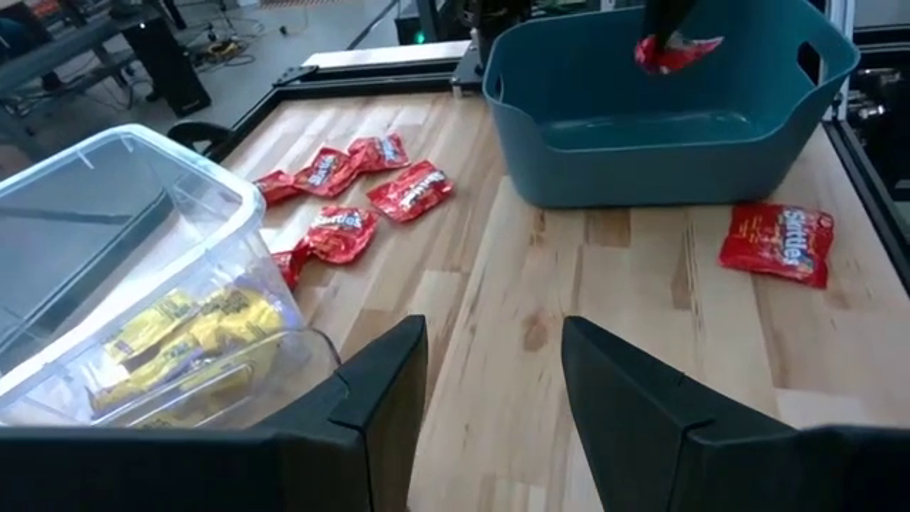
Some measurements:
(1) Going straight to the red packet seen at (x=405, y=196) from the red candy seen at (x=778, y=241), does the wrist move toward the image's left or right side?
A. left
B. right
Solution: A
(2) To carry something from the red candy seen at (x=778, y=241) over to the red packet seen at (x=405, y=196), which direction in the camera image does the arm travel, right or left?
A. left
B. right
Solution: A
